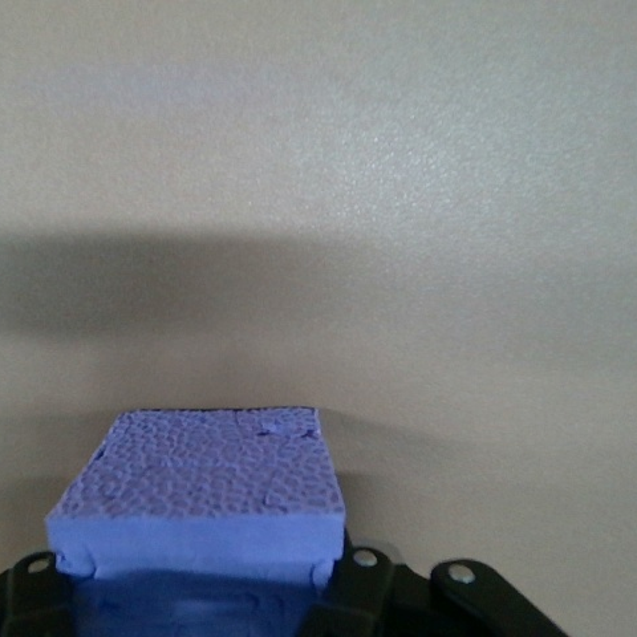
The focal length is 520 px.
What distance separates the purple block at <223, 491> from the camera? 0.117 meters
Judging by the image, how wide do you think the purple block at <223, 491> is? 0.063 meters
